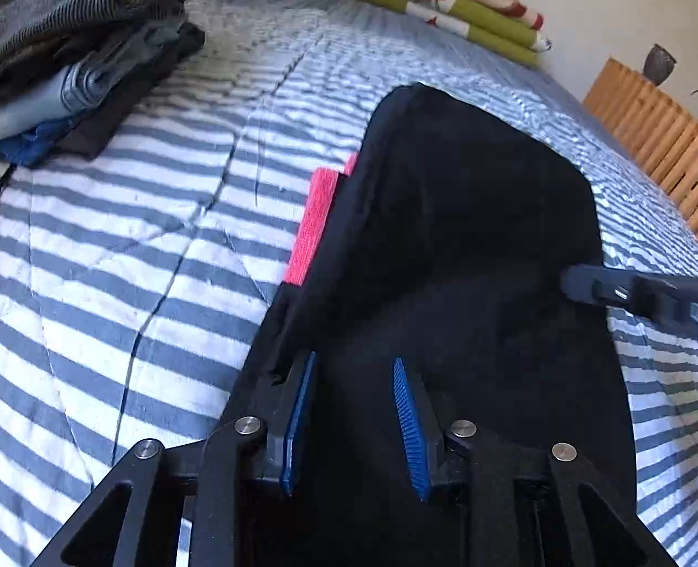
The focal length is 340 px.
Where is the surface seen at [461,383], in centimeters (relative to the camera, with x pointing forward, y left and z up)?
(13.9, -4.9, -4.4)

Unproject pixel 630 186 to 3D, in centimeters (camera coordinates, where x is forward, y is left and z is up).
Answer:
(48.4, -56.7, 18.7)

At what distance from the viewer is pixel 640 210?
42.1 centimetres

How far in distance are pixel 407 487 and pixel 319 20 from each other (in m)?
0.731

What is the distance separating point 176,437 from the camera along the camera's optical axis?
104mm

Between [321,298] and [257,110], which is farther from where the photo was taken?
[257,110]

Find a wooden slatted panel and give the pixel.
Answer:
[673,155]

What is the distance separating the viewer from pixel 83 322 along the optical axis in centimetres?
11.5

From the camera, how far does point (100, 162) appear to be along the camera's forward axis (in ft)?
0.555

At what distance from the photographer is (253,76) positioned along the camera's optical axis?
11.68 inches

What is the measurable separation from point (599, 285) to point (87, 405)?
0.840 ft

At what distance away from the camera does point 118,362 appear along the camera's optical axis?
0.369 ft

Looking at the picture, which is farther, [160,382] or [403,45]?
[403,45]

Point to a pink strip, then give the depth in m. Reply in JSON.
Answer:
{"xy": [312, 222], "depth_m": 0.166}

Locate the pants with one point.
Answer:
[465, 227]

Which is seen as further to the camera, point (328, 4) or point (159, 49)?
point (328, 4)

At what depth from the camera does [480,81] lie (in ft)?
1.728

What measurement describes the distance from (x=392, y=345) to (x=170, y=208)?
0.459ft

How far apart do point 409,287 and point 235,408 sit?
0.092 metres

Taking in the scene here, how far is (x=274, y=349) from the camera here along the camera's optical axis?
0.420 ft
